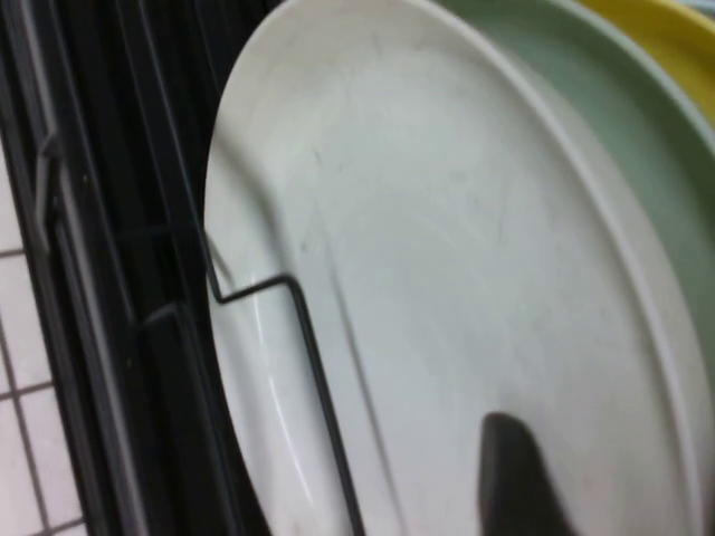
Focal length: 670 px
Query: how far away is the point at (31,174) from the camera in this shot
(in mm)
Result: 275
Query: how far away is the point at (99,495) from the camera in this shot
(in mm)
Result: 258
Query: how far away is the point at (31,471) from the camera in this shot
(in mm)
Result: 261
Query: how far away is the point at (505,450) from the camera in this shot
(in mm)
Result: 97
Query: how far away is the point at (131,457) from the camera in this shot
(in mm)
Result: 258
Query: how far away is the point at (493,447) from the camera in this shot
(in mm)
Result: 98
